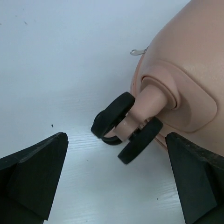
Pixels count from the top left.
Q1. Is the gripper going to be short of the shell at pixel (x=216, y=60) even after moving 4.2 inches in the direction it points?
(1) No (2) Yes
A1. 1

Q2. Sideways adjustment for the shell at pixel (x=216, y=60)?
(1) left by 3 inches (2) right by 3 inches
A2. 2

